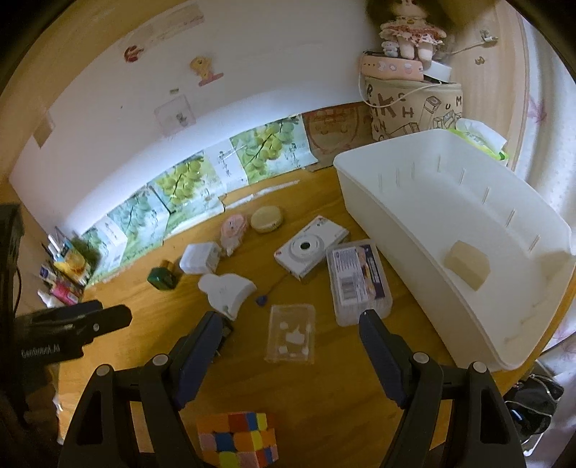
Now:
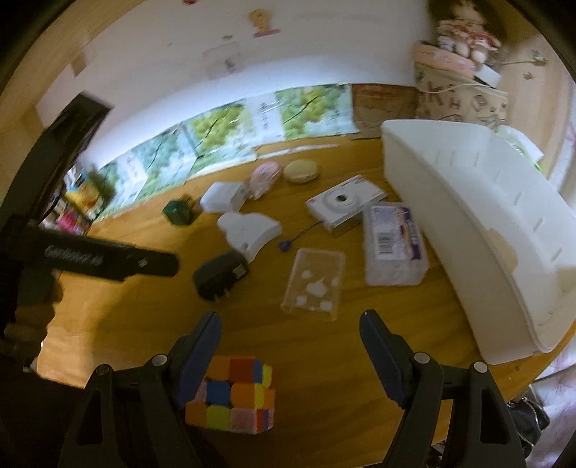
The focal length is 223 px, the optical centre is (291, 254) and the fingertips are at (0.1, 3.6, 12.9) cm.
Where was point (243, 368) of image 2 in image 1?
[239, 420]
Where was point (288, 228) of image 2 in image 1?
[261, 283]
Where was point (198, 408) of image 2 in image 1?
[211, 454]
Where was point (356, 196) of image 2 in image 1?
[319, 240]
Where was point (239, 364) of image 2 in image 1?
[236, 418]
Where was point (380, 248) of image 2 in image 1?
[344, 294]
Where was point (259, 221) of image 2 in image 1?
[234, 281]
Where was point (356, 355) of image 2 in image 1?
[338, 390]
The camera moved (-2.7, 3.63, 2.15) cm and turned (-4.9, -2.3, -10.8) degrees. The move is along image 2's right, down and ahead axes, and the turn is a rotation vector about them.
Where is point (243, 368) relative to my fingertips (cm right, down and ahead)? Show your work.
In image 1: (239, 420)
Lens distortion: too large to triangulate
Depth by eye ≈ 12.9 cm
Right of the camera ≈ -3.2 cm
Down from the camera ≈ 7.4 cm
Offset = (right, down, depth) - fingertips = (-3.2, 7.4, 12.9) - (0.1, 3.6, 12.9) = (-3.3, 3.8, 0.0) cm
Would closing now pinch that exact spot? no
